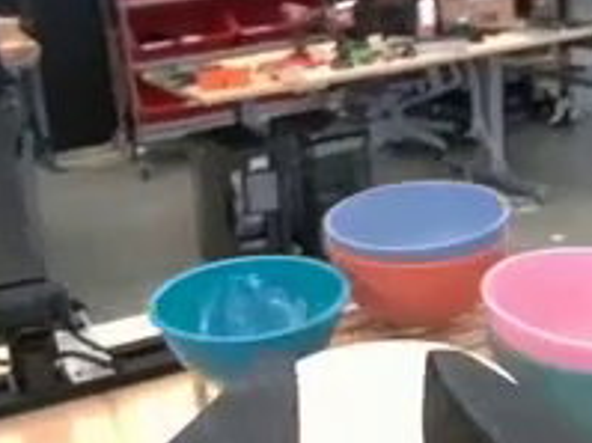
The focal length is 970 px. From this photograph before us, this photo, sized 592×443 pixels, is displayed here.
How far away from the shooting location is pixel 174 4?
413.9 cm

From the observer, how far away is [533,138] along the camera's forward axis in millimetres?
4748

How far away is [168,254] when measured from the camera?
3.882 m

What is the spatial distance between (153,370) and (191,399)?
7.8cm

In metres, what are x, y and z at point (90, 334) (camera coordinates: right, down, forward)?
(-0.258, 0.142, 1.206)

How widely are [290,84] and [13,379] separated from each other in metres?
2.062

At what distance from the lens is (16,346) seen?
107.8 cm

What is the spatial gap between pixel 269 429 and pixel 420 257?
0.654 meters

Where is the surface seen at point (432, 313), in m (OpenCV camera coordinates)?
(0.104, 0.070, 0.742)

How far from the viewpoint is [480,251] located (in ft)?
2.424

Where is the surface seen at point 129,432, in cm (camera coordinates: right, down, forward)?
(-17.7, 22.4, 101.9)

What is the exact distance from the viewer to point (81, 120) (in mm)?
4410

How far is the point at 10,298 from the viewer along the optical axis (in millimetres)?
1066

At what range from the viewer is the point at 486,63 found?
339.4 centimetres

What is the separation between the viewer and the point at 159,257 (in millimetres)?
3857
